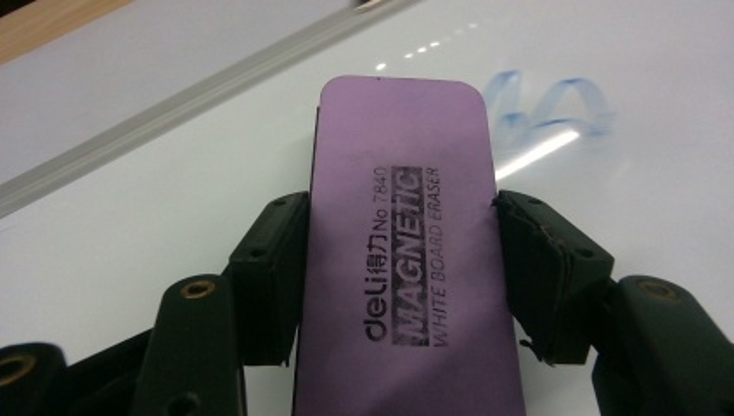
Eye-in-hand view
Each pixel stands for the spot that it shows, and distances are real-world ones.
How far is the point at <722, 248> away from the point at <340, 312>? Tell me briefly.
Around 11.8cm.
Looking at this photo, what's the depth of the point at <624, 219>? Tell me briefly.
Roughly 12.0cm from the viewpoint.
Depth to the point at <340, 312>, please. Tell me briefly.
Around 7.9cm.
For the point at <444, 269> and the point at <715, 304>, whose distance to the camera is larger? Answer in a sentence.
The point at <715, 304> is the more distant one.
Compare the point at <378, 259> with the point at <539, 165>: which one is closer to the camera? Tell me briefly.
The point at <378, 259>, I think.
